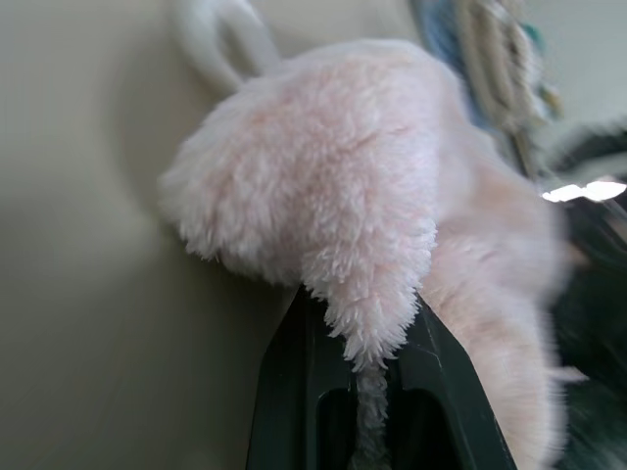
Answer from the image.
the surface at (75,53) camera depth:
7.2 cm.
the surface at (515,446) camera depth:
7.8 cm.
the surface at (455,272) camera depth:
9.3 cm.
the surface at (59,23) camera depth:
7.1 cm.
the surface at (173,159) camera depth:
7.5 cm.
